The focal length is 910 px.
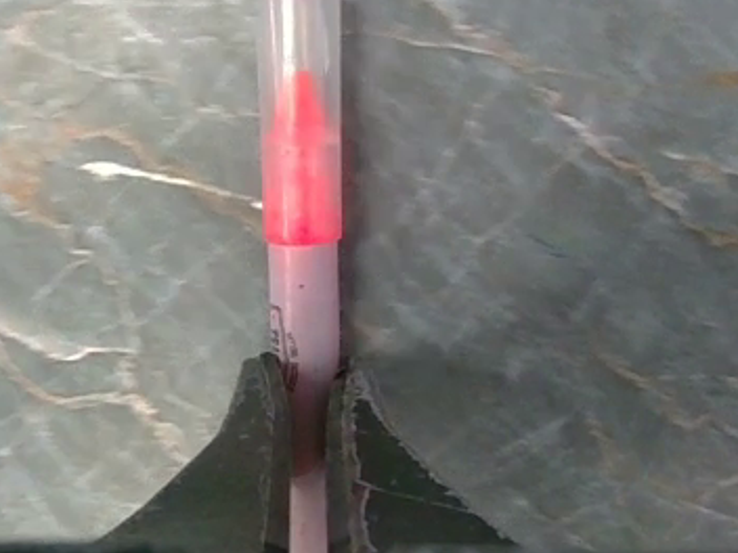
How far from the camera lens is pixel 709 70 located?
0.143 m

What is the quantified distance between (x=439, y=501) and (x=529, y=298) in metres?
0.069

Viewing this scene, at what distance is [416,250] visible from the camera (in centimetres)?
15.1

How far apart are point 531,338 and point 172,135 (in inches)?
2.71

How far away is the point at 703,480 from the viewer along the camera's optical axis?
15.6 centimetres

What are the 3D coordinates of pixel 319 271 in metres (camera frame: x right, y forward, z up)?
(-0.008, 0.143, 0.001)

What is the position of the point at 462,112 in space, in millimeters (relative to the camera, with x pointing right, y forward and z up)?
(15, 146, 26)

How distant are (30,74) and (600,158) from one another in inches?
3.73

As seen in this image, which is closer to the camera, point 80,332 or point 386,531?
point 386,531

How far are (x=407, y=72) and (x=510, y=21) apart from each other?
0.70 inches

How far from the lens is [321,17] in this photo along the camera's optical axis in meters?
0.138

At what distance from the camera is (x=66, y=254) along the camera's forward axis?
6.08 inches

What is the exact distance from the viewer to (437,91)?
14.6 centimetres

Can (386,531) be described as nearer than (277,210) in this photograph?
Yes

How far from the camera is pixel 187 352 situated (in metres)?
0.157

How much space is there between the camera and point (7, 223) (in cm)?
15.4

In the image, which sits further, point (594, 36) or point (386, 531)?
point (594, 36)

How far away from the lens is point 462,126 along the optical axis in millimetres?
147

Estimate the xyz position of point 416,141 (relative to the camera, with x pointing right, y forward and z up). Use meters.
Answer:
(0.007, 0.148, 0.022)

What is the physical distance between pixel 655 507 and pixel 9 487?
0.115m
